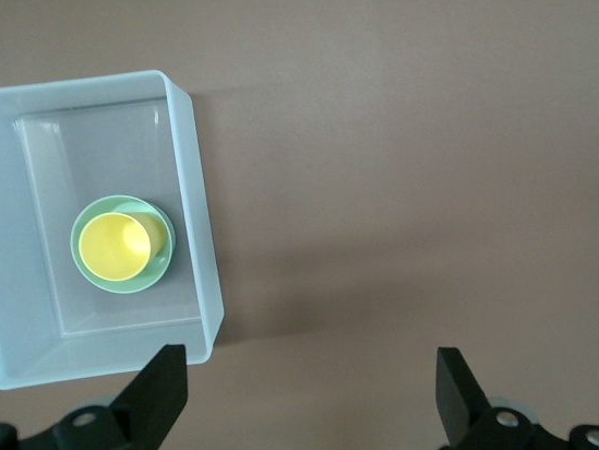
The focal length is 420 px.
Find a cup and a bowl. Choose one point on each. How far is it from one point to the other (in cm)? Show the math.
Cup: pixel (114, 245), depth ≈ 48.6 cm
Bowl: pixel (128, 285), depth ≈ 50.9 cm
Offset across the image ≈ 5.2 cm
Depth offset = 50.9 - 48.6 = 2.3 cm
Straight-line distance = √(offset across the image² + depth offset²) = √(5.2² + 2.3²) = 5.7 cm
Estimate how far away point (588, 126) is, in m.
0.56
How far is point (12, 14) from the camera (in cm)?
51.6
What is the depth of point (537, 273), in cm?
57.4
